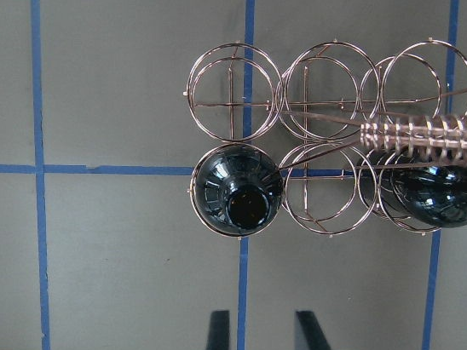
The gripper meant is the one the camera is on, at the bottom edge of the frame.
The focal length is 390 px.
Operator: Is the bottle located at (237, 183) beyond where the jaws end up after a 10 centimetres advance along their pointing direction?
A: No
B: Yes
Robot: A
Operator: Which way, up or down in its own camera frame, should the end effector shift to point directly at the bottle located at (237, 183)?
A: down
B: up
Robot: B
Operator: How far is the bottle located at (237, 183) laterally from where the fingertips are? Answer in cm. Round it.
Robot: Left: 1 centimetre
